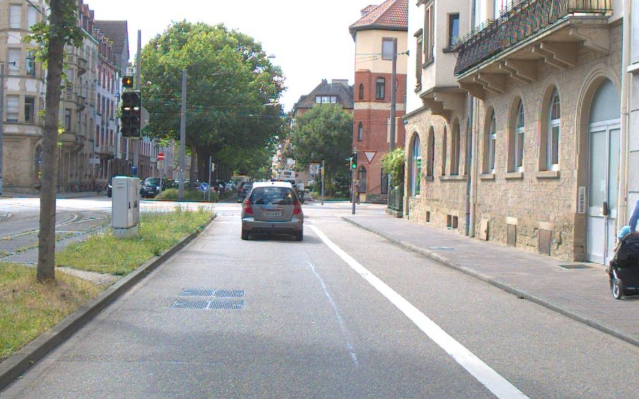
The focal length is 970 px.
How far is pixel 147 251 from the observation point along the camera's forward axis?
19.0 meters

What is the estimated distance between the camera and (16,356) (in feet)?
26.0

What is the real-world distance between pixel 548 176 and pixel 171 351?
15.2m

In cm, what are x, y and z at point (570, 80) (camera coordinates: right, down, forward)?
(540, -246, 2116)

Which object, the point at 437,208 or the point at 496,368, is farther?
the point at 437,208

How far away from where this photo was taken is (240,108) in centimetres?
7784

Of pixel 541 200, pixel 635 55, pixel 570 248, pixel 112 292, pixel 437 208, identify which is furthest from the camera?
pixel 437 208

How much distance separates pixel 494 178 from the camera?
27742mm

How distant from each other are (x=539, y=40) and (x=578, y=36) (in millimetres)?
2076

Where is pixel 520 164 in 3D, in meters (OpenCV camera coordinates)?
(5.40, -0.90, 26.30)

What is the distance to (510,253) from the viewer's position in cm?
2275

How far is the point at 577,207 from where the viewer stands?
67.4ft

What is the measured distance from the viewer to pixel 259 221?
87.3 feet

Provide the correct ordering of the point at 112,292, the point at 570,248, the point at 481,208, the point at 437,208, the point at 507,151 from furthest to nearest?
1. the point at 437,208
2. the point at 481,208
3. the point at 507,151
4. the point at 570,248
5. the point at 112,292

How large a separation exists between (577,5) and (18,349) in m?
13.7

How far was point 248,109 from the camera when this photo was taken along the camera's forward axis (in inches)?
3116

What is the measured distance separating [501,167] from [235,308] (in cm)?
1624

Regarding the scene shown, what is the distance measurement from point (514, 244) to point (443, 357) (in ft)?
55.2

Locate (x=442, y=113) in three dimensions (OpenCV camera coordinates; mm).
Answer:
(4344, -2897, 34608)

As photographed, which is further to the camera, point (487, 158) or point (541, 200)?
point (487, 158)

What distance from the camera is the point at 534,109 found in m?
24.0

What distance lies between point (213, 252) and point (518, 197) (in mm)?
8384

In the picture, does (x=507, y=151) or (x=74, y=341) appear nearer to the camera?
(x=74, y=341)
